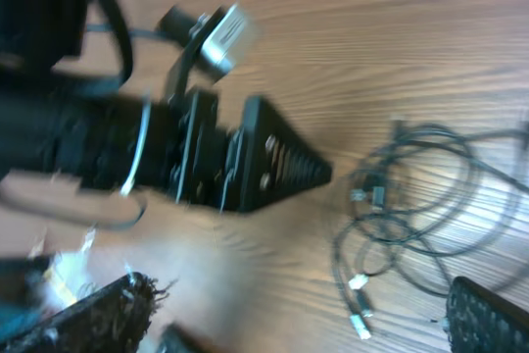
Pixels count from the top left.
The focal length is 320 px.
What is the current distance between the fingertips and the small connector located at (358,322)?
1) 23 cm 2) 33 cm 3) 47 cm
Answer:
2
